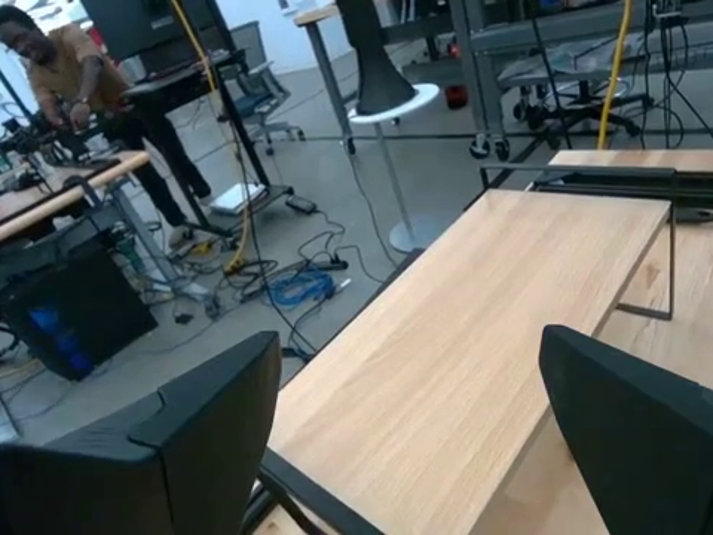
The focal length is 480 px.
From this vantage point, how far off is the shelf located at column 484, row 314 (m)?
0.404 m
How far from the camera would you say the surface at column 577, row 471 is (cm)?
41.6 cm
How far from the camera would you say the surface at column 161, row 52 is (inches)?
98.5 in
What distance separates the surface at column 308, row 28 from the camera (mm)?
3196 mm
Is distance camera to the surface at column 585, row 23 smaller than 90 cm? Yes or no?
no
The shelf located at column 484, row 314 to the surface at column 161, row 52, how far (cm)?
263.8 cm
